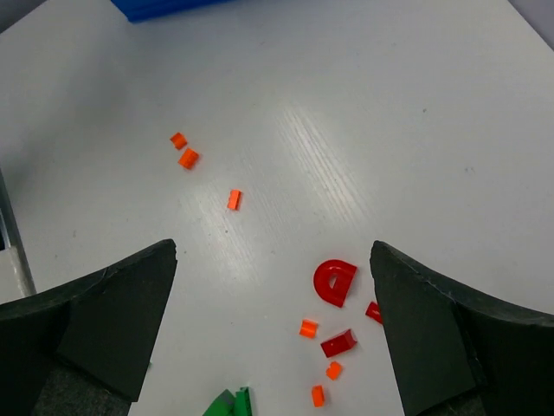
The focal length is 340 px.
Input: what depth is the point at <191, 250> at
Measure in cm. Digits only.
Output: 41.9
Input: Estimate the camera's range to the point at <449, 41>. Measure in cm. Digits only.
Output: 39.2
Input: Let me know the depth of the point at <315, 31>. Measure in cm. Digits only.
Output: 43.3
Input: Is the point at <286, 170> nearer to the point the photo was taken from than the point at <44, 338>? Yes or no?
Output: No
